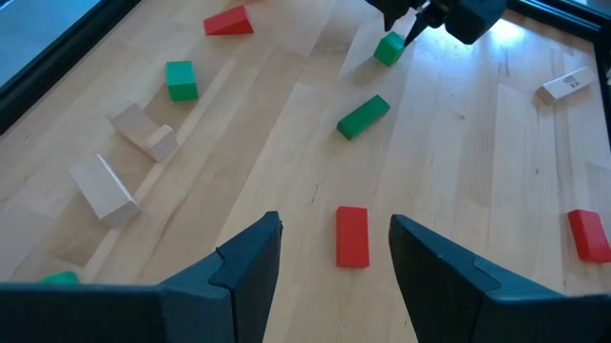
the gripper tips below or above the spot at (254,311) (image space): Above
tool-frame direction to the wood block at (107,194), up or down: Down
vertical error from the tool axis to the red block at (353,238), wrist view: Down: 11.5 centimeters
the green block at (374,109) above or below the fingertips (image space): Above
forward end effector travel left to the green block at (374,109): 30.9 centimeters
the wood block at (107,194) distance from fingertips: 25.1 centimeters
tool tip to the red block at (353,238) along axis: 18.1 centimeters
